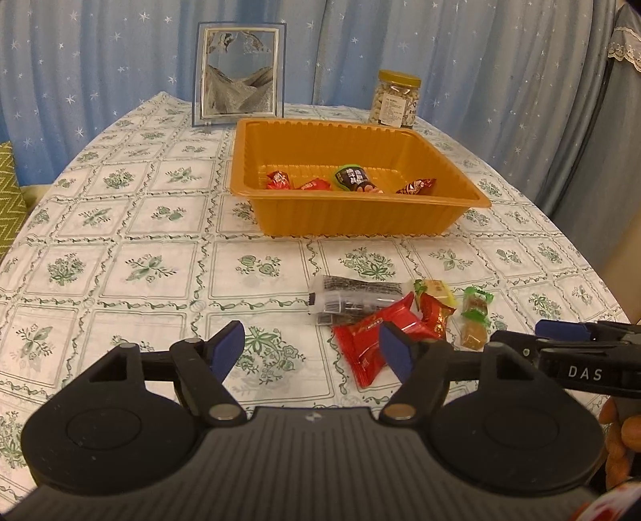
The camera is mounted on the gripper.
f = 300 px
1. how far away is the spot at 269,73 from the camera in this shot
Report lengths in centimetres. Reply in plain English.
Depth: 49.1 cm.
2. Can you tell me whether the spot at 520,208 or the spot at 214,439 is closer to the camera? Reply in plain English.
Pretty sure it's the spot at 214,439.
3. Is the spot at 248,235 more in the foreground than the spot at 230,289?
No.
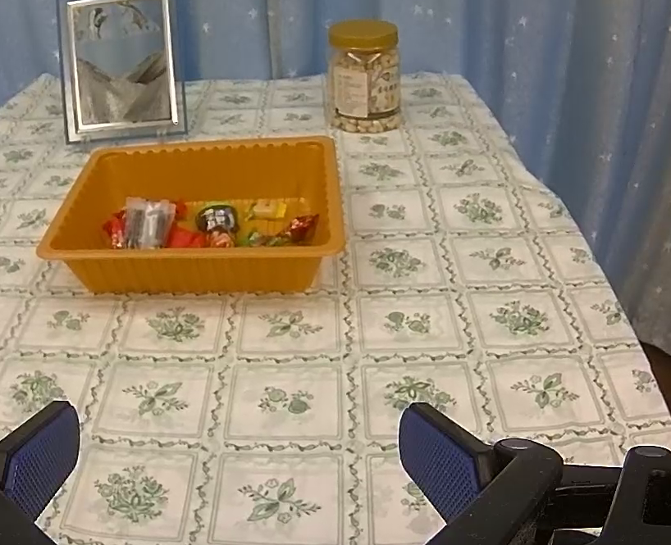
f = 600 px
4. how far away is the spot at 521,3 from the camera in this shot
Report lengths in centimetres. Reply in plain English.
Depth: 103.6 cm.
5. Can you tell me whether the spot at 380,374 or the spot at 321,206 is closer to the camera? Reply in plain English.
Pretty sure it's the spot at 380,374.
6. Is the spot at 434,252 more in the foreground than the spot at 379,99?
Yes.
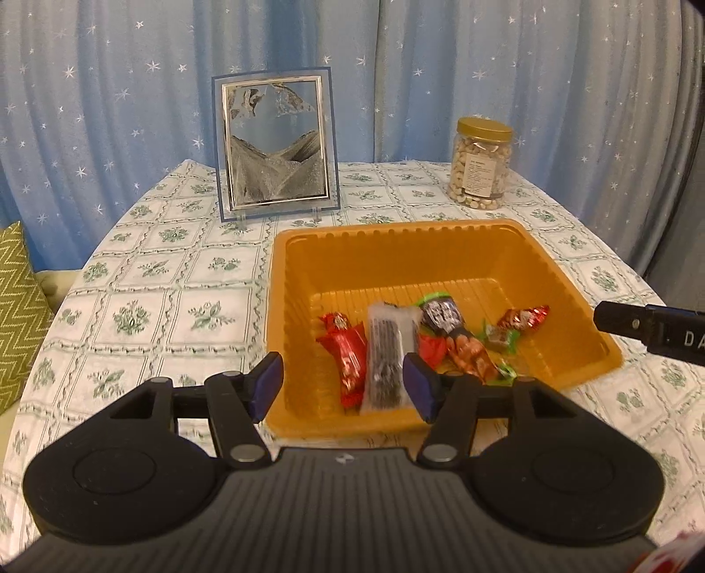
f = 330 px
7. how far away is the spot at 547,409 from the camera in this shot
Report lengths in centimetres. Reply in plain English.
Depth: 7.5 cm.
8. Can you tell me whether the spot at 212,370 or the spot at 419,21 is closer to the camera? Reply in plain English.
Pretty sure it's the spot at 212,370.
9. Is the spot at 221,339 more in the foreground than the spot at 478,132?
Yes.
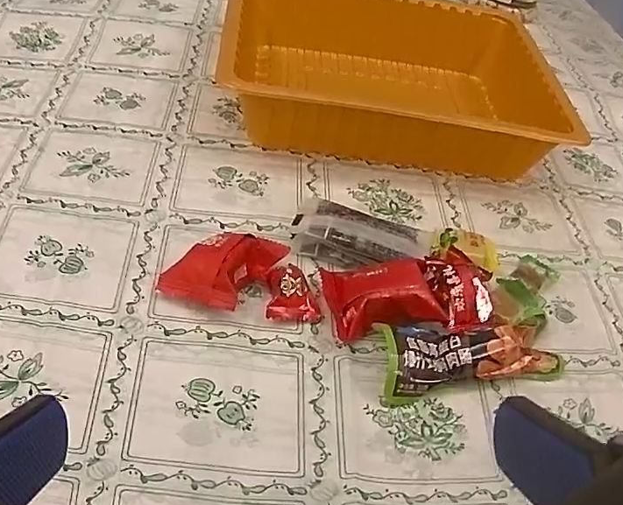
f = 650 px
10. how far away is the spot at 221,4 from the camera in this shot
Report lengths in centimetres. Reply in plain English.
Depth: 63.3 cm.
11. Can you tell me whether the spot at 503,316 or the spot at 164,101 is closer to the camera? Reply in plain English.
Pretty sure it's the spot at 503,316.
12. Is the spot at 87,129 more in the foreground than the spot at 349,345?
No.
